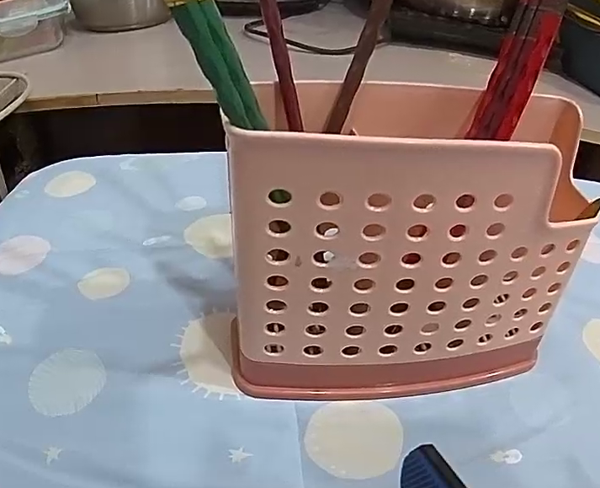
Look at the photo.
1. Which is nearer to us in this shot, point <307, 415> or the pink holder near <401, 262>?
pink holder near <401, 262>
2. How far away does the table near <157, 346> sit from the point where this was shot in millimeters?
284
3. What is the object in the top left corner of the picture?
It looks like a clear container, partly cut off by the edge of the picture.
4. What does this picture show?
It shows a pink perforated holder with colourful long items in it, standing on a blue patterned tablecloth in front of a cluttered counter.
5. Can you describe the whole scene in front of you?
A pink plastic holder with rows of round holes stands on a light blue patterned cloth, with green, red and brown stick-like items poking out of its top. Behind it is a counter with a clear container, metal cookware and a dark cable. Part of a dark blue object shows at the bottom edge.
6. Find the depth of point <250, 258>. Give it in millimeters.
217
